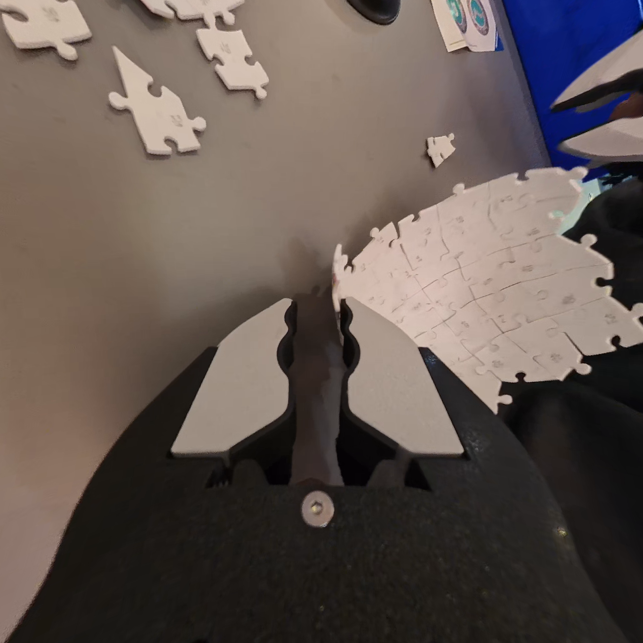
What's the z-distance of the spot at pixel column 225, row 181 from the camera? Its depth is about 13.6 cm.
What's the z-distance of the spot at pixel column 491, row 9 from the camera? Its depth is about 32.8 cm.
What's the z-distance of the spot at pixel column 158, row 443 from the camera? Its depth is about 6.4 cm.
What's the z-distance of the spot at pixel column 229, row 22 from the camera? Its depth is about 13.9 cm.
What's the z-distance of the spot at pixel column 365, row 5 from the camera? Its depth is about 19.8 cm.
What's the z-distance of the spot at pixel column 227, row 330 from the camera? Its depth is about 13.1 cm.
